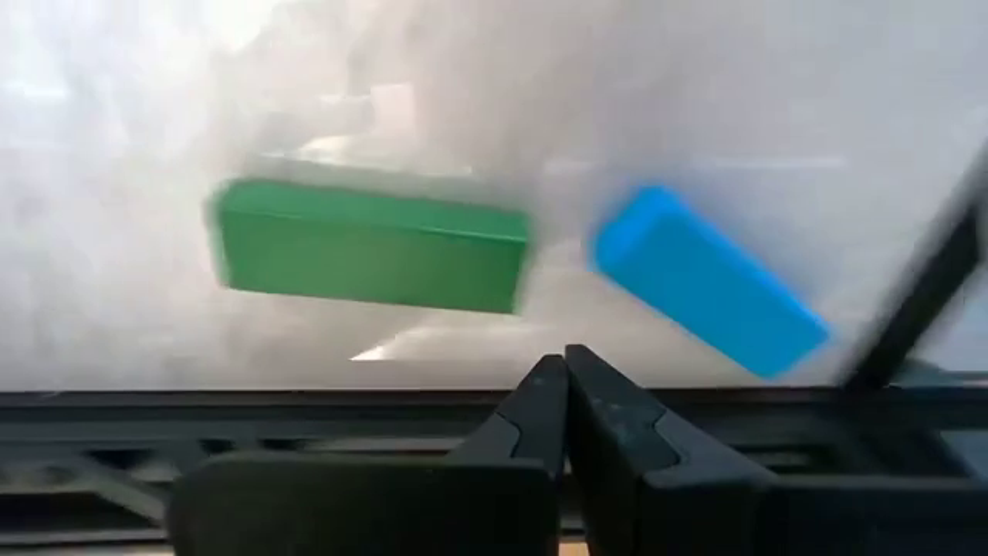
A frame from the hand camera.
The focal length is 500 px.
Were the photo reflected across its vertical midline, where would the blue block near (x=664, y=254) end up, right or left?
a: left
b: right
a: left
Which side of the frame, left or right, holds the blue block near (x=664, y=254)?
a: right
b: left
a: right
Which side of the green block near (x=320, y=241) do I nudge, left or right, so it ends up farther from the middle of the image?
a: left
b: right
b: right
